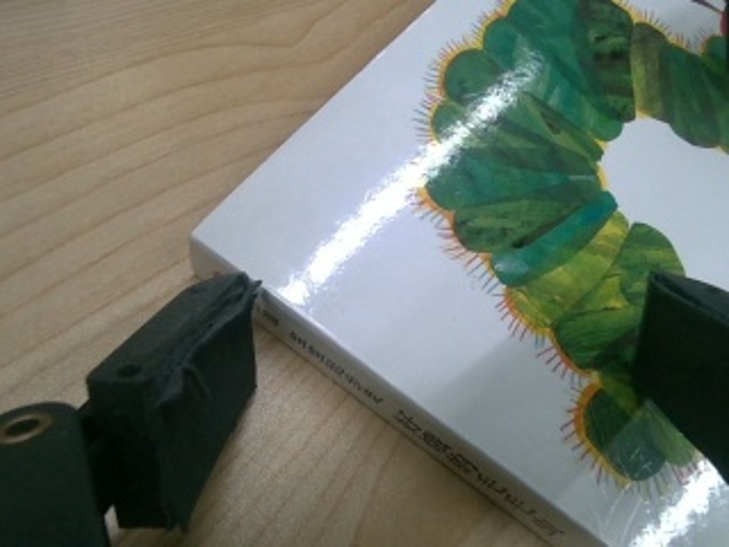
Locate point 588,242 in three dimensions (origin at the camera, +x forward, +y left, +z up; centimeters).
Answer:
(11.4, -5.3, 0.7)

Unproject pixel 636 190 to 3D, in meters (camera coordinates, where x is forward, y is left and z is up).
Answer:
(0.117, -0.067, 0.020)

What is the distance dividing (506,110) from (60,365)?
0.111m

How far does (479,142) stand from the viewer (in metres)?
0.114

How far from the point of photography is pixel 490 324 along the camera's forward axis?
10.4 centimetres

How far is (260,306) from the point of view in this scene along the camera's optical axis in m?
0.107

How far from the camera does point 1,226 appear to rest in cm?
10.9

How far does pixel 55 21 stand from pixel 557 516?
178 mm

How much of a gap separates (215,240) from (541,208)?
2.92 inches

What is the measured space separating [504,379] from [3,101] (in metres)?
0.136

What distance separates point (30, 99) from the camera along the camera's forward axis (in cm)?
12.8

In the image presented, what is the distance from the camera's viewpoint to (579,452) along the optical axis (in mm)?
96

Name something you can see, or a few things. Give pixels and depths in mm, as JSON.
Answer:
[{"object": "cover", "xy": [545, 229], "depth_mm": 114}]

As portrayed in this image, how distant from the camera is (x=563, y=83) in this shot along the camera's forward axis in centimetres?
13.1

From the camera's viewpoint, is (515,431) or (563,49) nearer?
(515,431)

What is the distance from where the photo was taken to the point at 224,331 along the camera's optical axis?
0.076 meters

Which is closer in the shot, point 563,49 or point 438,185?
point 438,185

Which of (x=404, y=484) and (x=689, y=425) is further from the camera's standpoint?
(x=404, y=484)
